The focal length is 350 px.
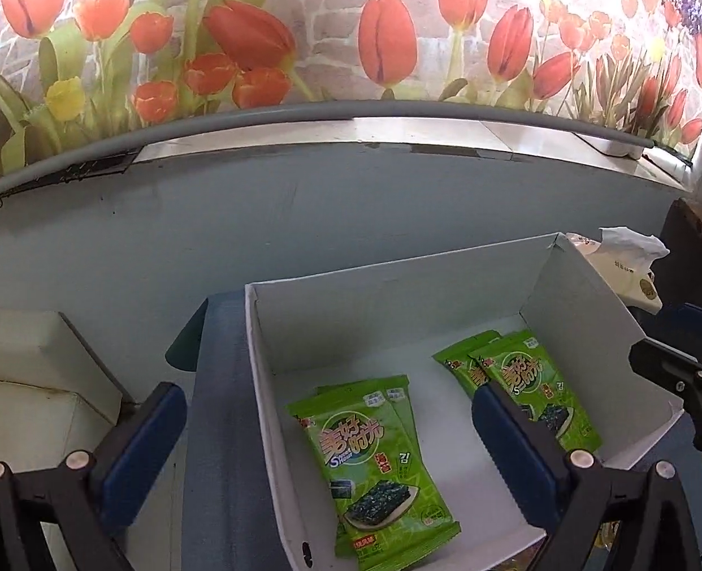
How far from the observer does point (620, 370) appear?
0.230 meters

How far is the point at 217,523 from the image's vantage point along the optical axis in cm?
21.1

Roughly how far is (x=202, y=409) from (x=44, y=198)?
379 mm

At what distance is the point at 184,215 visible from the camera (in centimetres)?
40.4

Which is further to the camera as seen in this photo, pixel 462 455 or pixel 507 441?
pixel 462 455

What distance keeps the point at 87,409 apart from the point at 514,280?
79.7cm

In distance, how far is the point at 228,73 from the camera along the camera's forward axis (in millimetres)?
267

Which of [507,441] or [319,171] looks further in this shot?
[319,171]

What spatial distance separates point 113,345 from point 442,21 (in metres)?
0.757

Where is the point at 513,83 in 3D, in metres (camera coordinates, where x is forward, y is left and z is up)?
(0.326, -0.194, 0.235)

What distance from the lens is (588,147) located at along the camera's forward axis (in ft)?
1.538

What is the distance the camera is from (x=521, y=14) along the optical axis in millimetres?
257

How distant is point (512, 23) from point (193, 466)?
535 mm

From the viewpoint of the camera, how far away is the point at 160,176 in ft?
1.182

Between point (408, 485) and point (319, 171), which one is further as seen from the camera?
point (319, 171)

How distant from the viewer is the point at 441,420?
0.919 ft

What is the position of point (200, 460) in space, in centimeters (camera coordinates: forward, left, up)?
(24.8, 12.6, -14.9)

